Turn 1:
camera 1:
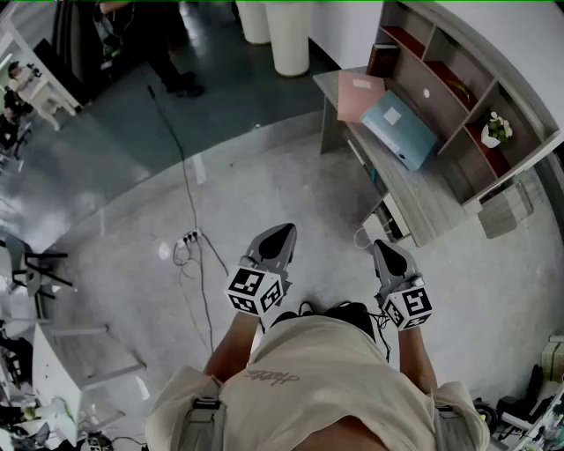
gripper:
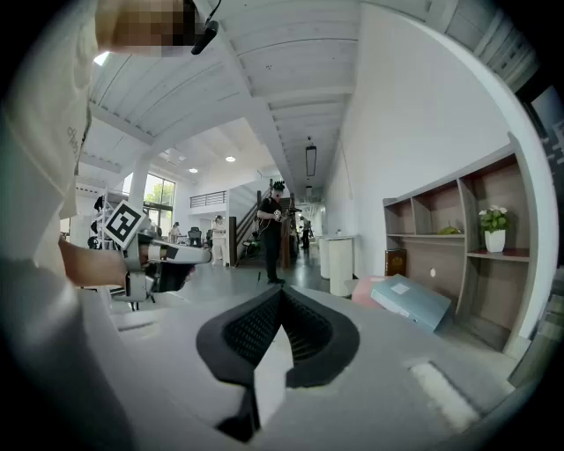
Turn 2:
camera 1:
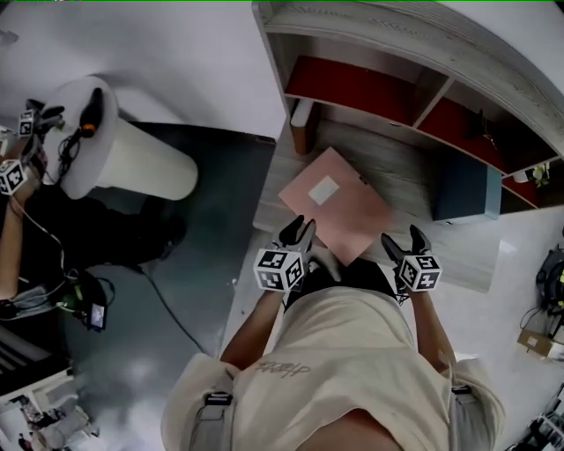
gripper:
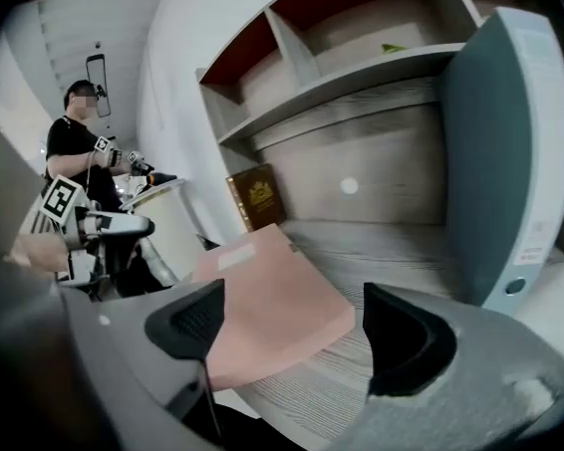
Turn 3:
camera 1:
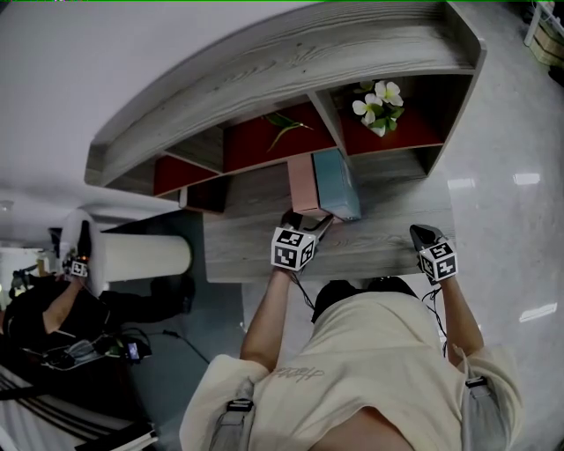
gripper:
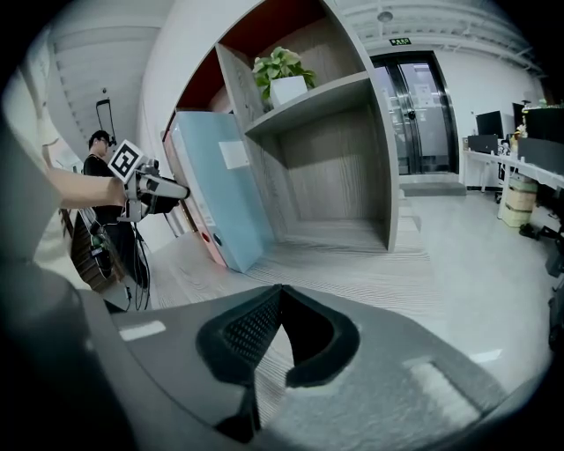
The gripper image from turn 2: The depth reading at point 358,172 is 0.33 m.
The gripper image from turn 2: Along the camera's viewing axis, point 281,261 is 0.28 m out.
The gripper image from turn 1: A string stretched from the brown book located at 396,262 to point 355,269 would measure 1.25 m.
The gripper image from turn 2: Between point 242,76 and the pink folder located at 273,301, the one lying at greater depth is point 242,76.
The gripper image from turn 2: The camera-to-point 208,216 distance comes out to 1.22 m.
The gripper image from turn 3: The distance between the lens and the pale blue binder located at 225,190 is 0.23 m.
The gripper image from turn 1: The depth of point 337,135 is 2.12 m.
